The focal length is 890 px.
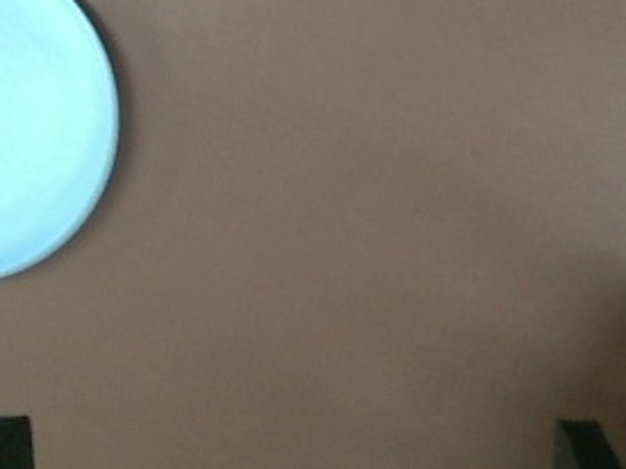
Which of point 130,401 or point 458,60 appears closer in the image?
point 458,60

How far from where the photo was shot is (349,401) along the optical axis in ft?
1.691

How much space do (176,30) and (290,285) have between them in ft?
0.506

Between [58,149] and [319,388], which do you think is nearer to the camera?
[58,149]

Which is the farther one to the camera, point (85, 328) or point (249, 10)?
point (85, 328)

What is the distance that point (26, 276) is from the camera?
0.506m

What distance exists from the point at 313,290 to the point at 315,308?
0.035 feet

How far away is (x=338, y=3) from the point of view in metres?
0.466

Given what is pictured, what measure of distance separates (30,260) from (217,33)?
159mm

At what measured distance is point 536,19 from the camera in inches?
18.27

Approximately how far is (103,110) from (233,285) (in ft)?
0.394

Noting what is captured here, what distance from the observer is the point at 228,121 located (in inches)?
19.00

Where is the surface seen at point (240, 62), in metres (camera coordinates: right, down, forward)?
(-0.039, -0.094, 0.475)

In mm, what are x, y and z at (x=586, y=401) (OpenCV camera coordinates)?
(156, 95, 510)

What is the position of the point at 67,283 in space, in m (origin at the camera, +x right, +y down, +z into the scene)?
(-0.137, 0.026, 0.506)

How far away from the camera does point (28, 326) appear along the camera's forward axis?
1.680ft

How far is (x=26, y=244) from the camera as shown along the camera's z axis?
19.20 inches

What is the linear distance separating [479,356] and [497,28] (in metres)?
0.184

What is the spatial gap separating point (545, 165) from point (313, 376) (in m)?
0.177

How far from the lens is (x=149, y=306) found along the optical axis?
0.507 m

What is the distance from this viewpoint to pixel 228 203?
0.493 meters
